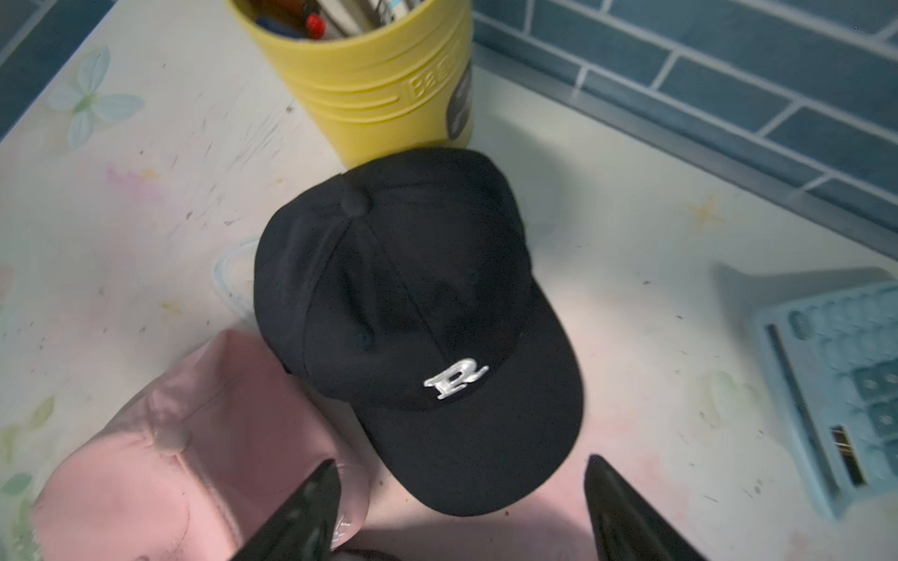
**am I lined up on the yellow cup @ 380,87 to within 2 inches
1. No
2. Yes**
1.

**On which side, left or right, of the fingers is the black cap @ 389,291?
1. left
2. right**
1.

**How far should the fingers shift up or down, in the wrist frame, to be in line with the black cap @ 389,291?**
0.4 inches up

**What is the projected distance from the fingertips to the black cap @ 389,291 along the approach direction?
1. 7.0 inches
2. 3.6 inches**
2.

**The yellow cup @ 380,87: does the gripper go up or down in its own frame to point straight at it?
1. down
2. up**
2.

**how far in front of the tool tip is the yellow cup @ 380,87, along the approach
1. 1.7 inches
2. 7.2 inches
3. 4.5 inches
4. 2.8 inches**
3.

